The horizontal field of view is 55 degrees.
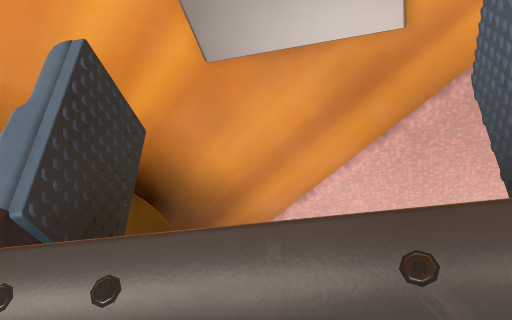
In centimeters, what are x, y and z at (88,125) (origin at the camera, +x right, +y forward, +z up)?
(-4.1, 12.0, 0.8)

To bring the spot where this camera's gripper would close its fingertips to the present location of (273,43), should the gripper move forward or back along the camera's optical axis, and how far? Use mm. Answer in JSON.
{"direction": "forward", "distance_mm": 62}

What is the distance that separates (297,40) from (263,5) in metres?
0.02

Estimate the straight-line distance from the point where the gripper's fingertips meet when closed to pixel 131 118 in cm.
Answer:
4.9

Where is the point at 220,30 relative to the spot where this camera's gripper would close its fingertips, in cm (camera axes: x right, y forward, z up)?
(-2.1, 5.8, 2.3)

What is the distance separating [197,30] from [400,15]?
0.08 metres

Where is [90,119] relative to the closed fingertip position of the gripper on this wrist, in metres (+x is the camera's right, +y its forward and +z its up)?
(-0.048, -0.008, -0.016)

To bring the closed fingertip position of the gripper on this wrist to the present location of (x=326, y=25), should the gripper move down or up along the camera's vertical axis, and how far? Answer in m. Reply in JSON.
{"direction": "up", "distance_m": 0.024}

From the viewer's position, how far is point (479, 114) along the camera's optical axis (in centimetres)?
21.9

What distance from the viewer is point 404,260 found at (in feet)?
0.20

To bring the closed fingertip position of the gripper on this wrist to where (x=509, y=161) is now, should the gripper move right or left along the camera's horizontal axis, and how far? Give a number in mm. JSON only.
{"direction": "right", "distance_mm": 48}

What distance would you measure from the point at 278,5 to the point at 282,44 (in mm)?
18

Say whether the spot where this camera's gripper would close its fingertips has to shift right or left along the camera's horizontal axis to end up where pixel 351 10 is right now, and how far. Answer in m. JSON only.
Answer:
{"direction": "right", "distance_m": 0.027}

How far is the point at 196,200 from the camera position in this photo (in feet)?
0.96

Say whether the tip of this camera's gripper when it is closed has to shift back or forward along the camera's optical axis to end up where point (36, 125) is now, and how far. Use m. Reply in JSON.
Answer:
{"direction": "back", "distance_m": 0.022}

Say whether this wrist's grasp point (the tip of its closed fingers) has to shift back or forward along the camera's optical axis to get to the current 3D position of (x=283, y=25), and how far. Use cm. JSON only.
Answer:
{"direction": "forward", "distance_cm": 5.5}

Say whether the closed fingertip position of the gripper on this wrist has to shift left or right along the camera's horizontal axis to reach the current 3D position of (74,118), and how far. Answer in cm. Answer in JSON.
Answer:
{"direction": "left", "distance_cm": 5.0}

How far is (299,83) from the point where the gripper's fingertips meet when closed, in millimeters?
85

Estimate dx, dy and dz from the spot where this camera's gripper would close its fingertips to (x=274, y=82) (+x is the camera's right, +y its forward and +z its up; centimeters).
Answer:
(0.0, 8.3, 0.8)

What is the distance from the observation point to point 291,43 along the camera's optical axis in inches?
7.51
